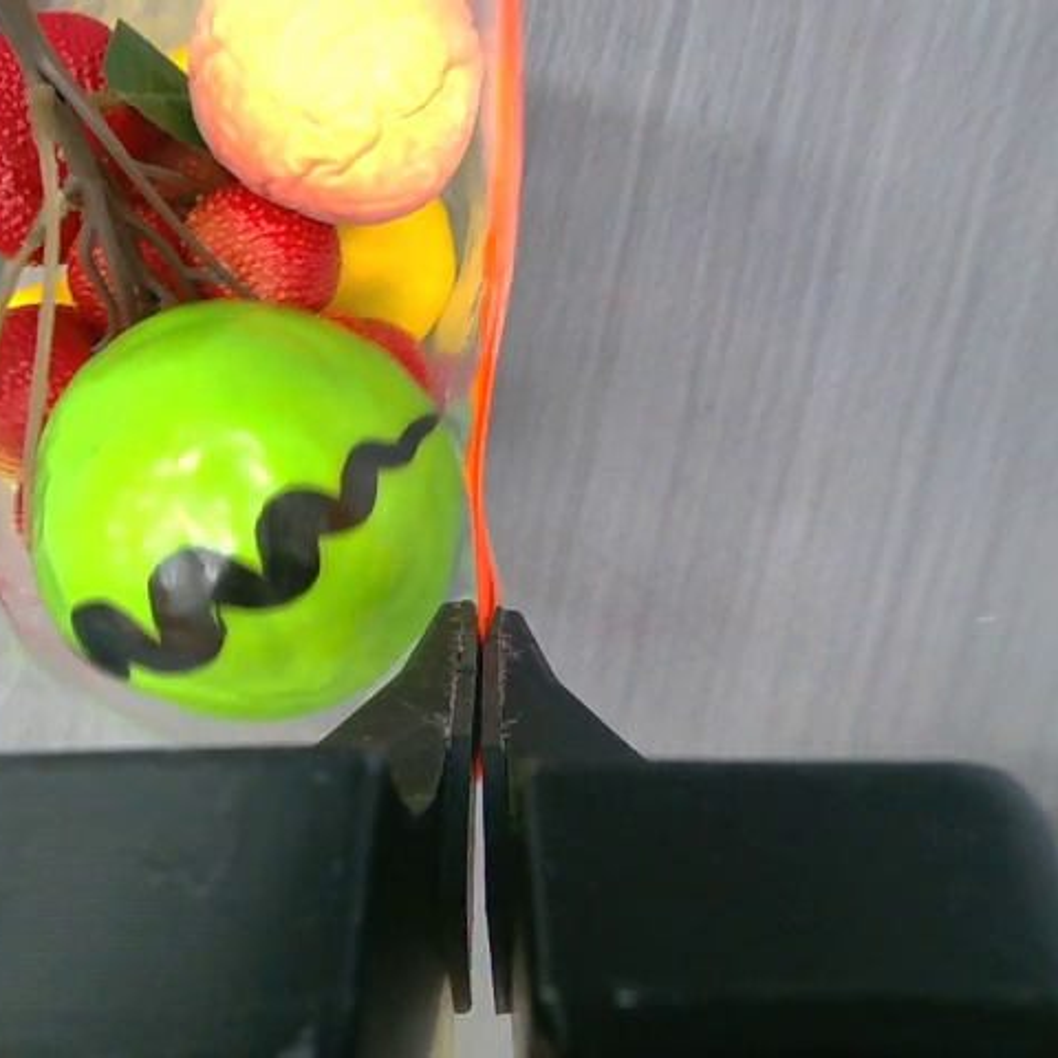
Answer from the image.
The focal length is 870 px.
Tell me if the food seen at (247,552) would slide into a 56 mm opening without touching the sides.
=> no
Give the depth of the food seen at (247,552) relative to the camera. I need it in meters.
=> 0.140 m
